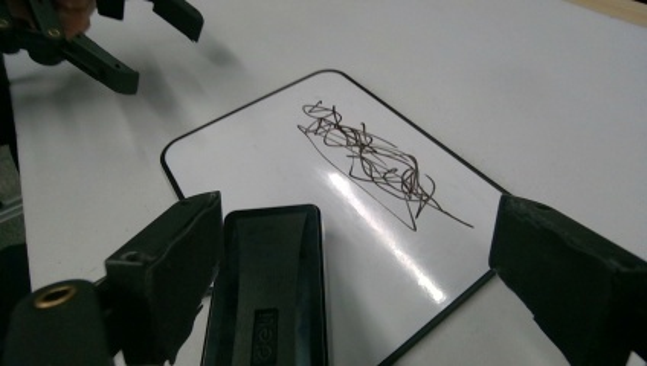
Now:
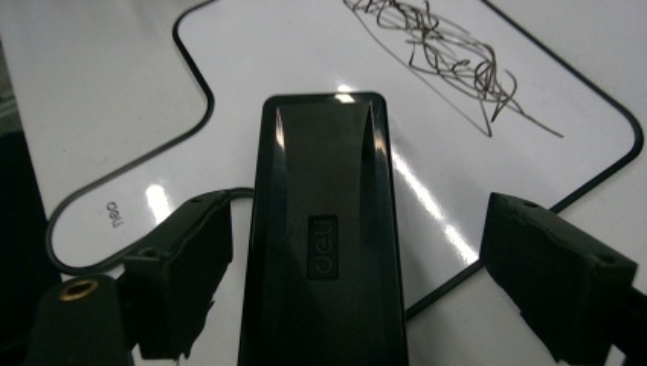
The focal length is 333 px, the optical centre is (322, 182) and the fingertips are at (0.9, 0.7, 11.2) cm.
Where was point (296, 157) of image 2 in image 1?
[247, 261]
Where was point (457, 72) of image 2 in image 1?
[387, 178]
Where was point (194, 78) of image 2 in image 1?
[175, 195]
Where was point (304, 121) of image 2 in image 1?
[254, 230]
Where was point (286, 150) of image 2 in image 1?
[239, 255]
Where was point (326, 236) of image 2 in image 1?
[268, 327]
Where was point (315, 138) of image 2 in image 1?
[262, 244]
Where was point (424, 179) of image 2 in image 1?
[362, 270]
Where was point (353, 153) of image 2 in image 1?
[292, 255]
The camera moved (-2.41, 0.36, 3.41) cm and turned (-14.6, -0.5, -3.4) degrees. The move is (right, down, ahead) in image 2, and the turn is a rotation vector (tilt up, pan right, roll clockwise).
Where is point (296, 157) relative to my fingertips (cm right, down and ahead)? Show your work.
Match in image 1: (247, 261)
Lens distortion: small
Without the rotation = (247, 261) rotated by (14.6, 0.5, 3.4) degrees = (250, 170)
Parallax in x = 250 - 296 = -46 px
Pixels from centre = 250 - 322 = -72 px
Depth = (focal length × move right - pixels from centre × move ahead) / parallax = (333 × (-2.41) - (-72) × 3.41) / (-46) = (-802.53 - (-245.52)) / (-46) = -557.01 / (-46) = 12.1 cm
Right of the camera = (x - centre x) × depth / focal length = (296 - 322) × 12.1 / 333 = -0.9 cm
Down from the camera = (y - centre y) × depth / focal length = (157 - 182) × 12.1 / 333 = -0.9 cm
From the fingertips = (right, down, depth) - fingertips = (-0.9, -0.9, 12.1) - (0.9, 0.7, 11.2) = (-1.8, -1.6, 0.9) cm
Between the fingers? maybe
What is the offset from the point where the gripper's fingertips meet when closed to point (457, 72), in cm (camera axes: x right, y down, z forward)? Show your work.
Match in image 1: (387, 178)
Lens distortion: small
Without the rotation = (387, 178) rotated by (14.6, 0.5, 3.4) degrees = (395, 95)
Parallax in x = 395 - 457 = -62 px
Pixels from centre = 395 - 322 = 73 px
Depth = (focal length × move right - pixels from centre × move ahead) / parallax = (333 × (-2.41) - 73 × 3.41) / (-62) = (-802.53 - 248.93) / (-62) = -1051.46 / (-62) = 17.0 cm
Right of the camera = (x - centre x) × depth / focal length = (457 - 322) × 17.0 / 333 = 6.9 cm
Down from the camera = (y - centre y) × depth / focal length = (72 - 182) × 17.0 / 333 = -5.6 cm
From the fingertips = (right, down, depth) - fingertips = (6.9, -5.6, 17.0) - (0.9, 0.7, 11.2) = (6.0, -6.3, 5.8) cm
Between the fingers? no
